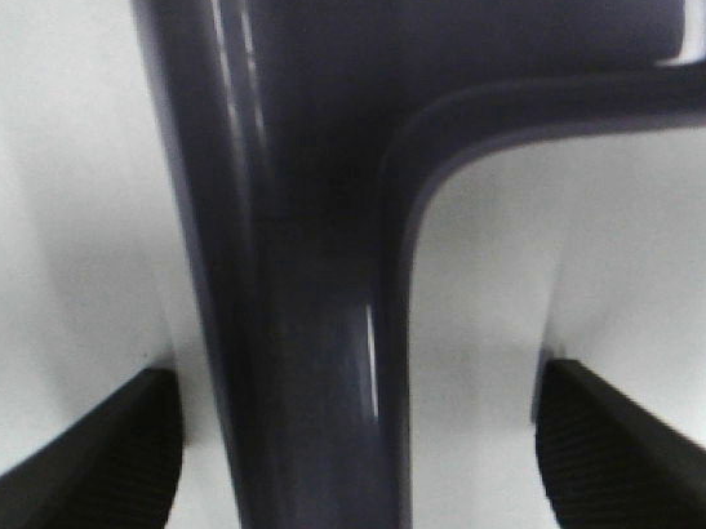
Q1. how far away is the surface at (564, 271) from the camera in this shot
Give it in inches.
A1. 4.4 inches from the camera.

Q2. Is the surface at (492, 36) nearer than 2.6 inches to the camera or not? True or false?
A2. False.

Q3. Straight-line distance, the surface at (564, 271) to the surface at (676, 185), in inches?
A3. My estimate is 0.9 inches.

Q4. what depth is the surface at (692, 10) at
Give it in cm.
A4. Around 9.0 centimetres.

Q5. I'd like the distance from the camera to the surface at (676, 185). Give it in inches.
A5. The camera is 4.1 inches from the surface at (676, 185).

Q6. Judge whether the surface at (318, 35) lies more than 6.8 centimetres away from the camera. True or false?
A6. True.

